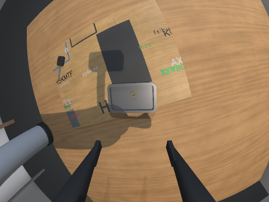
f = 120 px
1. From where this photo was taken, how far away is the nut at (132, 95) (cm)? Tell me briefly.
The z-distance from the camera to the nut at (132, 95) is 23.6 cm.
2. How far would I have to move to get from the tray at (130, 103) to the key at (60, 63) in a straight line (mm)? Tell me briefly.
The tray at (130, 103) and the key at (60, 63) are 212 mm apart.
